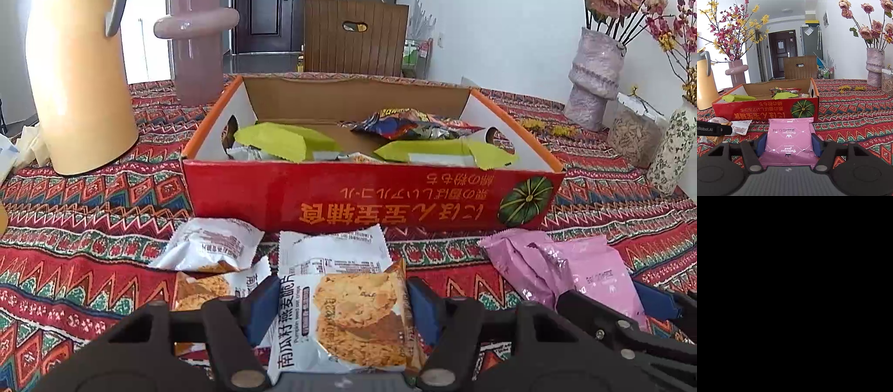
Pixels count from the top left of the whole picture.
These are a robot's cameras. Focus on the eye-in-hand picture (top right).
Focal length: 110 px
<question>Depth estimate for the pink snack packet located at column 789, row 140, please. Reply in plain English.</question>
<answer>12.4 centimeters or so.</answer>
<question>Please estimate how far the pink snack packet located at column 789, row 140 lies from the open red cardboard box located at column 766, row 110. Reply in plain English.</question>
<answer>Just about 16.6 centimeters.</answer>
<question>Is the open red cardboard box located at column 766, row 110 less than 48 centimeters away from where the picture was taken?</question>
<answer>yes</answer>
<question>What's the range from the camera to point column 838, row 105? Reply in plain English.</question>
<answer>Its depth is about 36.0 centimeters.</answer>
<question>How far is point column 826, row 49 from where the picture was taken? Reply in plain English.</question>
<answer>The camera is 240.0 centimeters from point column 826, row 49.</answer>
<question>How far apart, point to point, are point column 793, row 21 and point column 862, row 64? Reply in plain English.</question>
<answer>approx 404.7 centimeters</answer>
